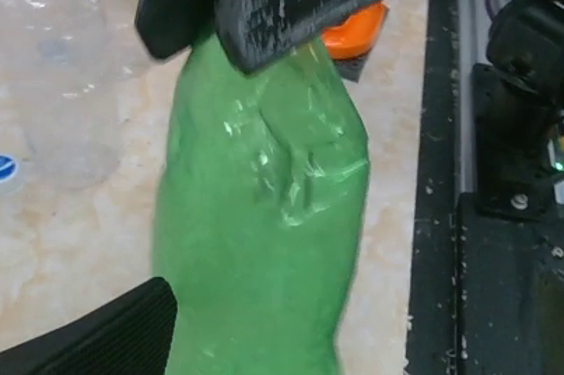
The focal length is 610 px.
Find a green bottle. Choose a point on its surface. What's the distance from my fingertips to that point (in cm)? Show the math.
Where the fingertips would meet: pixel (356, 284), depth ≈ 14.9 cm
Green bottle: pixel (262, 192), depth ≈ 14.5 cm
Ahead = object depth - fingertip depth = 14.5 - 14.9 = -0.4 cm
Right of the fingertips ≈ -2.3 cm
Down from the fingertips ≈ -2.3 cm
Distance = sqrt(ahead^2 + right^2 + down^2) = sqrt((-0.4)^2 + (-2.3)^2 + (-2.3)^2) = 3.3 cm
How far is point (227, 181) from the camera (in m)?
0.144
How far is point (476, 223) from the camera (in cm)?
49.3
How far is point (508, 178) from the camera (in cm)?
51.9
